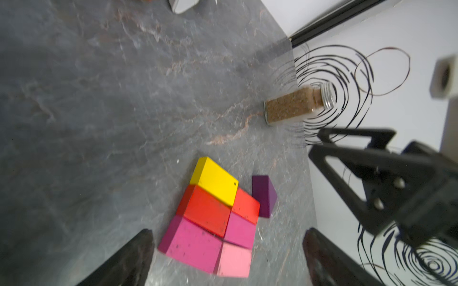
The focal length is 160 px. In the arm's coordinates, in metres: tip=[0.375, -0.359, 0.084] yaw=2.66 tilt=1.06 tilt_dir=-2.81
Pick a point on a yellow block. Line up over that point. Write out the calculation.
Yellow block: at (210, 177)
Where the gripper would land: (161, 218)
Offset right in the image ≈ 0.043 m
Offset up in the image ≈ 0.034 m
Image right, in the arm's axes = (cos(yaw), sin(yaw)) = (cos(2.66), sin(2.66)) = (-0.886, 0.463)
Image up, in the arm's axes = (-sin(yaw), cos(yaw)) = (-0.463, -0.886)
Move = offset right * image right + offset up * image up = 0.043 * (-0.886, 0.463) + 0.034 * (-0.463, -0.886) = (-0.054, -0.010) m
New position = tip + move = (0.375, -0.359) + (-0.054, -0.010) = (0.321, -0.369) m
Length of the move = sqrt((-0.054)^2 + (-0.010)^2) = 0.055 m
Already lined up (within 0.02 m)? 0.055 >= 0.02, so no
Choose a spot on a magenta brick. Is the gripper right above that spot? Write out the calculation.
Magenta brick: at (188, 244)
Where the gripper would land: (161, 218)
Offset right in the image ≈ 0.018 m
Offset up in the image ≈ -0.021 m
Image right, in the arm's axes = (cos(yaw), sin(yaw)) = (cos(2.66), sin(2.66)) = (-0.886, 0.463)
Image up, in the arm's axes = (-sin(yaw), cos(yaw)) = (-0.463, -0.886)
Move = offset right * image right + offset up * image up = 0.018 * (-0.886, 0.463) + (-0.021) * (-0.463, -0.886) = (-0.006, 0.027) m
New position = tip + move = (0.375, -0.359) + (-0.006, 0.027) = (0.369, -0.332) m
Length of the move = sqrt((-0.006)^2 + 0.027^2) = 0.028 m
Lined up (within 0.02 m)? 0.028 >= 0.02, so no
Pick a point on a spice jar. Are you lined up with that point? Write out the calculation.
Spice jar: at (290, 108)
Where the gripper would land: (161, 218)
Offset right in the image ≈ 0.199 m
Offset up in the image ≈ 0.150 m
Image right, in the arm's axes = (cos(yaw), sin(yaw)) = (cos(2.66), sin(2.66)) = (-0.886, 0.463)
Image up, in the arm's axes = (-sin(yaw), cos(yaw)) = (-0.463, -0.886)
Move = offset right * image right + offset up * image up = 0.199 * (-0.886, 0.463) + 0.150 * (-0.463, -0.886) = (-0.246, -0.041) m
New position = tip + move = (0.375, -0.359) + (-0.246, -0.041) = (0.129, -0.400) m
Length of the move = sqrt((-0.246)^2 + (-0.041)^2) = 0.249 m
Lined up (within 0.02 m)? 0.249 >= 0.02, so no
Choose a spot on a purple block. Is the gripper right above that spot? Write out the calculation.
Purple block: at (264, 194)
Where the gripper would land: (161, 218)
Offset right in the image ≈ 0.147 m
Offset up in the image ≈ 0.014 m
Image right, in the arm's axes = (cos(yaw), sin(yaw)) = (cos(2.66), sin(2.66)) = (-0.886, 0.463)
Image up, in the arm's axes = (-sin(yaw), cos(yaw)) = (-0.463, -0.886)
Move = offset right * image right + offset up * image up = 0.147 * (-0.886, 0.463) + 0.014 * (-0.463, -0.886) = (-0.137, 0.056) m
New position = tip + move = (0.375, -0.359) + (-0.137, 0.056) = (0.238, -0.303) m
Length of the move = sqrt((-0.137)^2 + 0.056^2) = 0.148 m
Lined up (within 0.02 m)? 0.148 >= 0.02, so no
